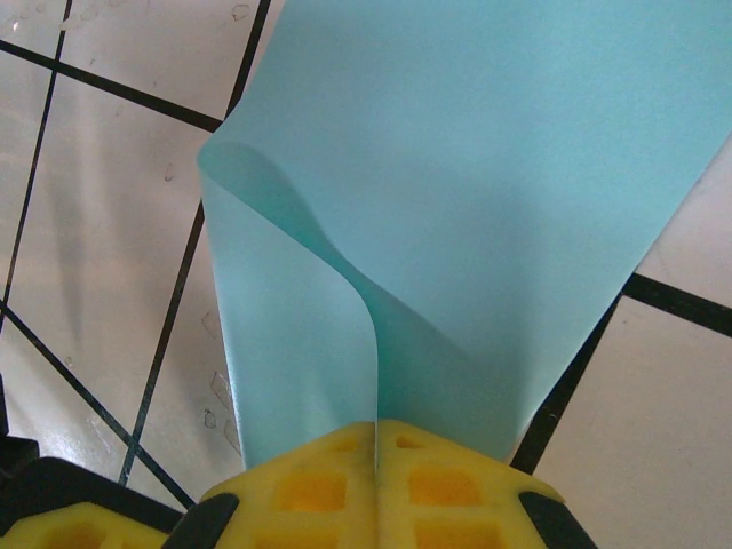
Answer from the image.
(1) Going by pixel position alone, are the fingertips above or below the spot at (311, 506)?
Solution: above
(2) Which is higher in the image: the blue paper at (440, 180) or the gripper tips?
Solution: the blue paper at (440, 180)
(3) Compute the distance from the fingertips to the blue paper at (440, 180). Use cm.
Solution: 5.6 cm
